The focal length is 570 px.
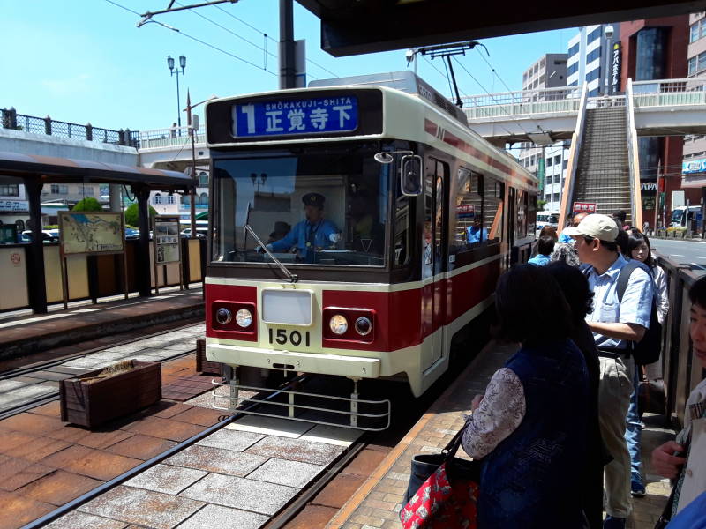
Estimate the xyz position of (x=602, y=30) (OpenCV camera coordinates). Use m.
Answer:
(31.88, -29.96, 73.50)

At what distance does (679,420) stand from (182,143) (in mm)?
33588

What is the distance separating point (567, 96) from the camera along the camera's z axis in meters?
31.5

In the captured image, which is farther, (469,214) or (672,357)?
(469,214)

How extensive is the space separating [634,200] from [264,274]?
56.9 feet

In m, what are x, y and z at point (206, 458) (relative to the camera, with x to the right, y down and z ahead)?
(-1.24, 1.64, 4.85)

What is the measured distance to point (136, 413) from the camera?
5.99 metres

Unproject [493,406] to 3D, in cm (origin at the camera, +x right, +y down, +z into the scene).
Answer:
(52, 52, 211)

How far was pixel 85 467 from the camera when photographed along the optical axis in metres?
4.73

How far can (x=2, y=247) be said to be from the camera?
994cm

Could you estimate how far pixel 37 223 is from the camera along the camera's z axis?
34.6ft

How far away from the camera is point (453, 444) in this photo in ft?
7.58

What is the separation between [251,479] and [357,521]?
4.09 feet

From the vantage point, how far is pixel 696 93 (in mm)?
26797

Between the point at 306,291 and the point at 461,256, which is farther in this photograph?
the point at 461,256

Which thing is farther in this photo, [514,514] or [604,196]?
[604,196]

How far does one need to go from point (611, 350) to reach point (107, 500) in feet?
11.9

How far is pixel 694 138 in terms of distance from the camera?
5922cm

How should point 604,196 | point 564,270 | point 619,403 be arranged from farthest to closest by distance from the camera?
point 604,196 > point 619,403 > point 564,270

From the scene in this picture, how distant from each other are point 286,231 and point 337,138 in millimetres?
973

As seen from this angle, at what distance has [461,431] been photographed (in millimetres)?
2252

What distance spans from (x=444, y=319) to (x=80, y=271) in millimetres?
8588

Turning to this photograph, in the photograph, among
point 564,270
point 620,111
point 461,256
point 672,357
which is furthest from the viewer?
point 620,111
